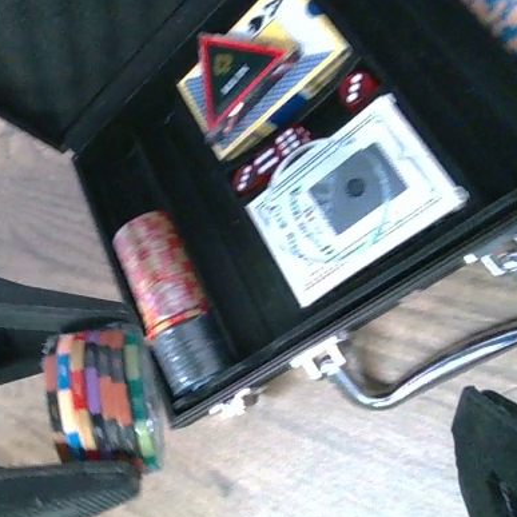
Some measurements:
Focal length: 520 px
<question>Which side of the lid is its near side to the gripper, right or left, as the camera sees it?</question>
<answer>Right</answer>
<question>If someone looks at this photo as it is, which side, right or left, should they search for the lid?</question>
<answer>Left</answer>
